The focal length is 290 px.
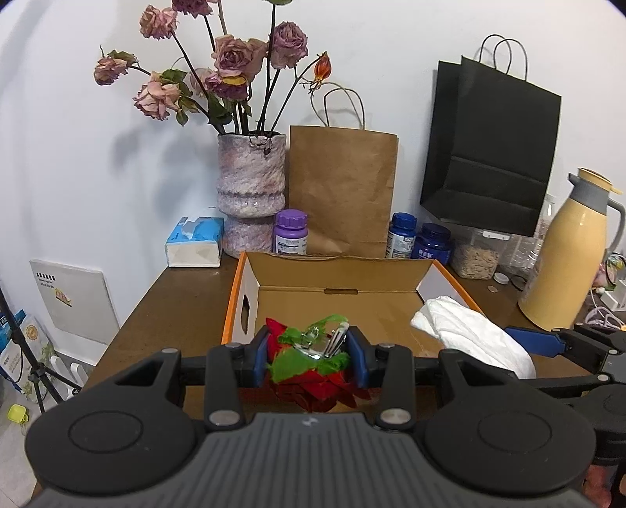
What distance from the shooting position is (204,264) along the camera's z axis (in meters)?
0.514

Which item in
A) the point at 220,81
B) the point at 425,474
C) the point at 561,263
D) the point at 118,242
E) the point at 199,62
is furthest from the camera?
the point at 118,242

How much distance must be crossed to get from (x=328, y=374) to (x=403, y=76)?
22.92 inches

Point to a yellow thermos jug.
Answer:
(567, 266)

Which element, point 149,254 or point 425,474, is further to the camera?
point 149,254

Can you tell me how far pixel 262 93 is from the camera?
1.658 feet

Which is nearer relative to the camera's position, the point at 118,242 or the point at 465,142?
the point at 465,142

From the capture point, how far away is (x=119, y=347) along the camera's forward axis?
1.040 ft

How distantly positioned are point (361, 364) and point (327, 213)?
46.2cm

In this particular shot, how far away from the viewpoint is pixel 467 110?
0.417 metres

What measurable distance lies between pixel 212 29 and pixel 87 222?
1.978 ft

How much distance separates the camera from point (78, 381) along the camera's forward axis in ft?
2.473

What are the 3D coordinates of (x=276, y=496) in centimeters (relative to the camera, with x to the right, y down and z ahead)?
(-0.6, 3.9, 3.6)

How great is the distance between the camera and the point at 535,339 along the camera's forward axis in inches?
6.41

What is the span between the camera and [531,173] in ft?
1.460

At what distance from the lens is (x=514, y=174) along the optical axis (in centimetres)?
45.5

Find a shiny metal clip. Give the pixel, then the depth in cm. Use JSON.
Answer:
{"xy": [336, 340], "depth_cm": 13.0}

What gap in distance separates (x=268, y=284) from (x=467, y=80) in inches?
20.04

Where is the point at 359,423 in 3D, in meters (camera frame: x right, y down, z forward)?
(0.011, 0.036, 0.057)
